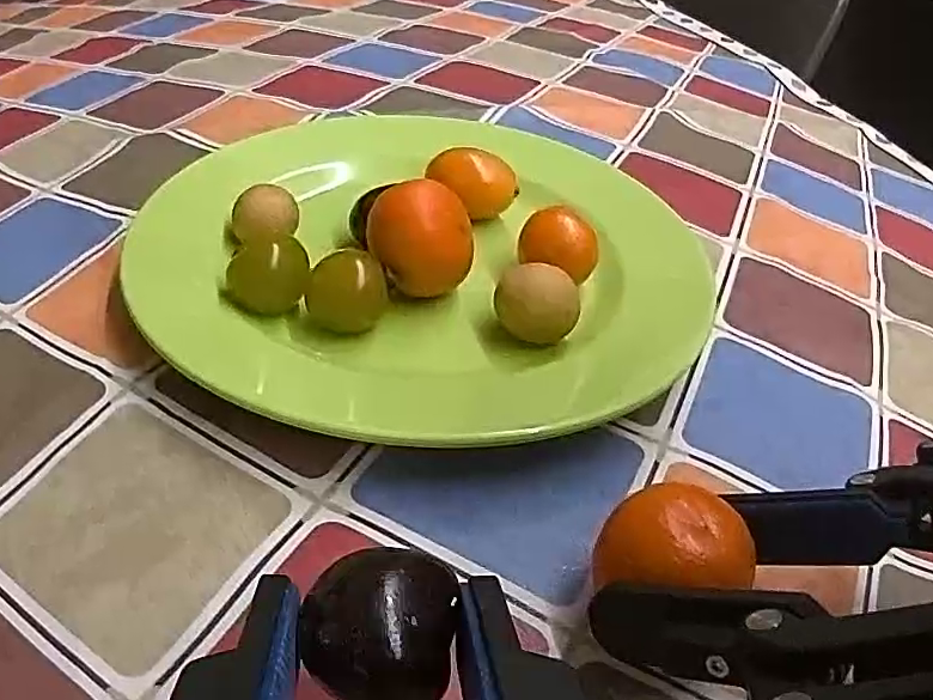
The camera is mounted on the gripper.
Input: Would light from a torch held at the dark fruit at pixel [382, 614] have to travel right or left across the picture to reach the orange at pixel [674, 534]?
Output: right
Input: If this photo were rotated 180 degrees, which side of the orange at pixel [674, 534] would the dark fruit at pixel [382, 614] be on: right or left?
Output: right
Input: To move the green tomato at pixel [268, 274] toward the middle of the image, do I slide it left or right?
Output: right
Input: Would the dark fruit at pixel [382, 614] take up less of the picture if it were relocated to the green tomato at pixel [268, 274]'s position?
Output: yes
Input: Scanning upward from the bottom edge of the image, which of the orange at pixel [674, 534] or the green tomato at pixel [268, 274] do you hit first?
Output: the orange
